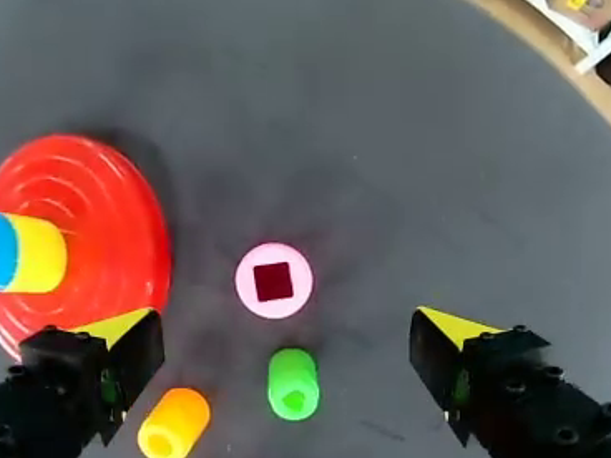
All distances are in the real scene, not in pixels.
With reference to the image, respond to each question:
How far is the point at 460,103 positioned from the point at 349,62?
8.9 cm

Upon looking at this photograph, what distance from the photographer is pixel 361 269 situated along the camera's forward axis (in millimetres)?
216

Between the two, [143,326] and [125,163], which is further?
[125,163]

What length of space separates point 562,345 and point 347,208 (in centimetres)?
21.3

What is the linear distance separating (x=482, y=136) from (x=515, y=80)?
73 millimetres

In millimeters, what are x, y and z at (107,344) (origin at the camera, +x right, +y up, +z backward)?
(-49, -30, -74)

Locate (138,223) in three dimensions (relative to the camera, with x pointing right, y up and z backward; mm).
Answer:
(-98, 2, -190)

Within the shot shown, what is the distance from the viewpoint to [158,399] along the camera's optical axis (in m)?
0.20

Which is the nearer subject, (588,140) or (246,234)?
(246,234)

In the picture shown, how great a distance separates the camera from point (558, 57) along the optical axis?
1.04 m

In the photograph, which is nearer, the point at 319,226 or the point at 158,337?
the point at 158,337

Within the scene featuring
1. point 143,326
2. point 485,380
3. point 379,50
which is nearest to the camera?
point 485,380

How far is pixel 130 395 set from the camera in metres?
0.08

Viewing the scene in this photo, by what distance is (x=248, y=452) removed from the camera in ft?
0.65

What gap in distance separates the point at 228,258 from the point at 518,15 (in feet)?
5.03

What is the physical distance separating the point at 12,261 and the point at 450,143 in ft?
0.92

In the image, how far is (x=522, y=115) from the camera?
0.23 metres

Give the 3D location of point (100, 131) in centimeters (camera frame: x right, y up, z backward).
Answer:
(-14.8, 6.7, -21.5)

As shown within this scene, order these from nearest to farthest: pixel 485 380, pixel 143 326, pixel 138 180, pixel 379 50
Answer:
1. pixel 485 380
2. pixel 143 326
3. pixel 138 180
4. pixel 379 50

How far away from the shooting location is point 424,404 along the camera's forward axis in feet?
0.68

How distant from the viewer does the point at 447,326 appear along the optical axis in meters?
0.09

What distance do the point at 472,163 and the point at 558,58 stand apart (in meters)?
1.39

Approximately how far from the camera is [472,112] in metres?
0.23
